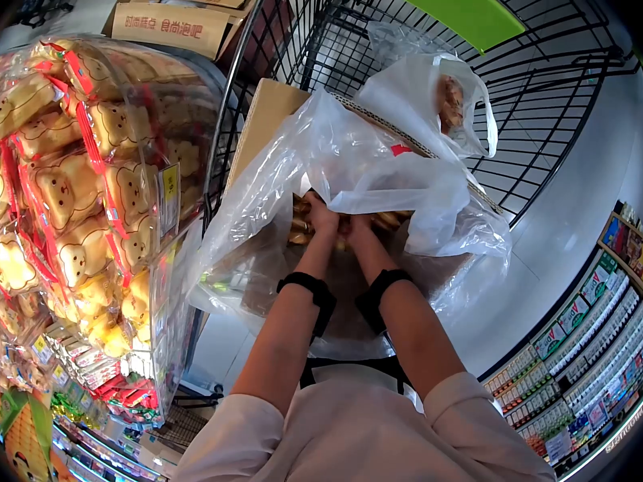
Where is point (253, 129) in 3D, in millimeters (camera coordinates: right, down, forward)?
(-72, -119, 237)

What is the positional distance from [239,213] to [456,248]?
0.767 ft

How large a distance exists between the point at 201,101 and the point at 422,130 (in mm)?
405

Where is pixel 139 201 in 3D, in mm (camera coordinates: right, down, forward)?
(-167, -37, 180)

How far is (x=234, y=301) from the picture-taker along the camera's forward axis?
1.202 feet

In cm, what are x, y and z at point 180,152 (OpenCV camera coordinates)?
(-16.9, -10.8, 25.0)

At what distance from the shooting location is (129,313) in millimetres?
266

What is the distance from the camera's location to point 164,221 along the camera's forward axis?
0.239 meters

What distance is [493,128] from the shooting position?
22.3 cm

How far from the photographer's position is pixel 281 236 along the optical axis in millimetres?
472

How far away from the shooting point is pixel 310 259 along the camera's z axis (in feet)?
1.136

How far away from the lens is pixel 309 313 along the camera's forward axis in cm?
29.4

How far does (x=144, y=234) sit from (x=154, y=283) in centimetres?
8.6

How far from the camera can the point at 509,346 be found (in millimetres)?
1962

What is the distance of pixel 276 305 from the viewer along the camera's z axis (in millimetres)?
280
